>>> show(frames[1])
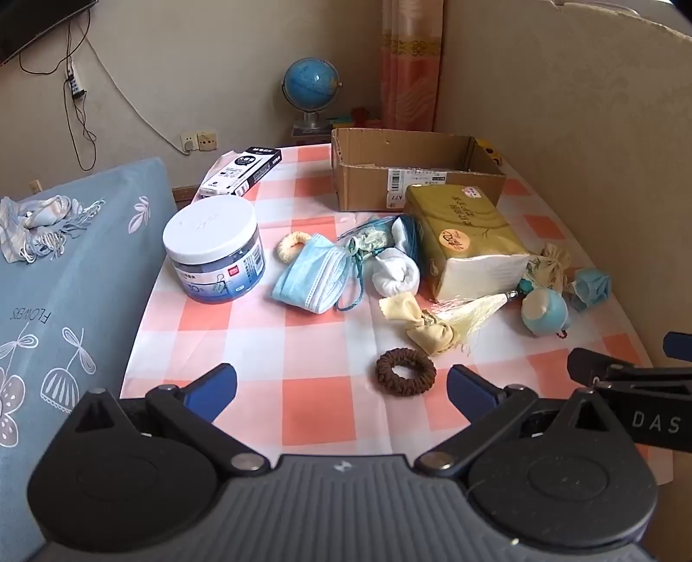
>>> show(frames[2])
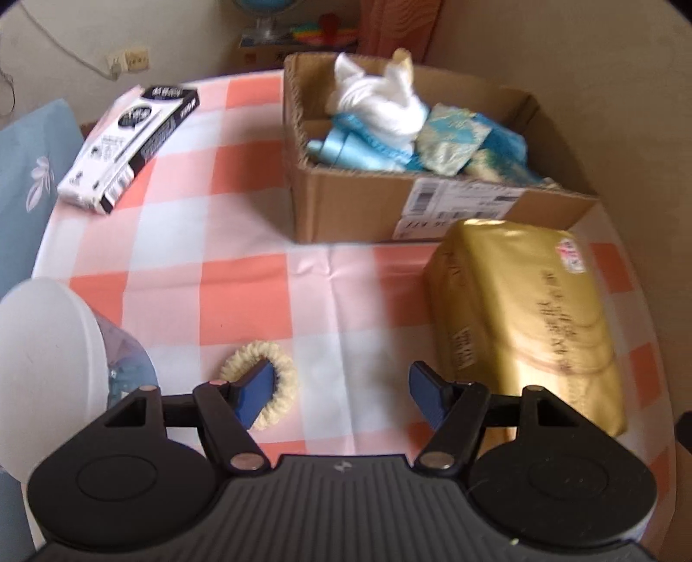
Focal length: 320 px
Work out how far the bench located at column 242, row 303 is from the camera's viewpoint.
Looks like 7.3 inches.

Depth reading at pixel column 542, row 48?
Pixel column 542, row 48 sits about 11.9 inches away.

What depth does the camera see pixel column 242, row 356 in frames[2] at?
Depth: 6.6 inches.

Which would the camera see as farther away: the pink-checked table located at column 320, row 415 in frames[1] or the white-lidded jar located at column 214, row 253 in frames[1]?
The white-lidded jar, it's more distant.

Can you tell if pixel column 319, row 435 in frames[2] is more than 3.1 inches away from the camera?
Yes

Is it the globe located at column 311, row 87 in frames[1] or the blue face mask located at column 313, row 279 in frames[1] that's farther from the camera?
The globe, by depth.

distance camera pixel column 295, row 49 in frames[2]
Maybe 27.7 inches.

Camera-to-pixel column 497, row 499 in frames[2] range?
The depth is 1.8 inches.

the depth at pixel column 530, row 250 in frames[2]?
Somewhere near 6.0 inches.

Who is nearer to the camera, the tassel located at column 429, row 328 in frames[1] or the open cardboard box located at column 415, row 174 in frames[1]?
The tassel is nearer.

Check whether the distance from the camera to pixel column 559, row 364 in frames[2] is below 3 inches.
No

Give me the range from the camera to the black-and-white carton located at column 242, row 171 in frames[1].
The camera is 18.5 inches from the black-and-white carton located at column 242, row 171 in frames[1].

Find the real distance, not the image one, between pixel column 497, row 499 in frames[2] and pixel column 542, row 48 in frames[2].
Best guess: 21.3 inches.

